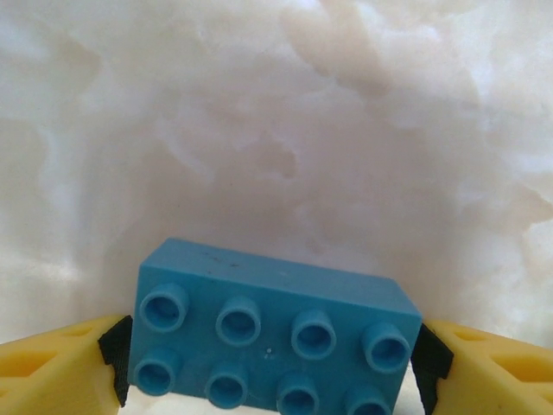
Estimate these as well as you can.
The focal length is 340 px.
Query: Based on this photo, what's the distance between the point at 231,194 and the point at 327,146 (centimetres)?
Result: 3 cm
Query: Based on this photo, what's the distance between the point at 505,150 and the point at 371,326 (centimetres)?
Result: 6 cm
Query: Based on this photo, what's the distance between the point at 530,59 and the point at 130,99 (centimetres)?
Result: 10 cm
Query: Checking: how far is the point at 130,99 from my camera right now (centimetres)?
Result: 8 cm
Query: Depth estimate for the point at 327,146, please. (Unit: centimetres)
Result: 9 cm
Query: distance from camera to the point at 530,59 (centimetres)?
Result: 8 cm
